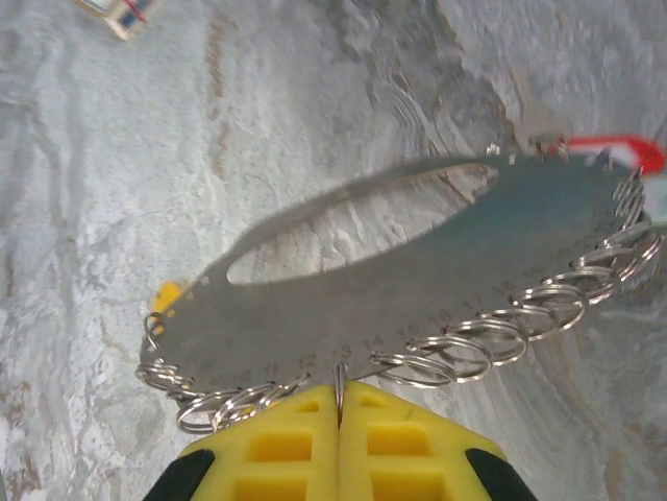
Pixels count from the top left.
In the real scene, pixel (59, 365) and pixel (76, 403) are separated by 23 millimetres, point to point.
Looking through the camera, pixel (40, 308) is about 219 millimetres away.
Of pixel (466, 397) and pixel (76, 403), the one with the larger depth is pixel (76, 403).
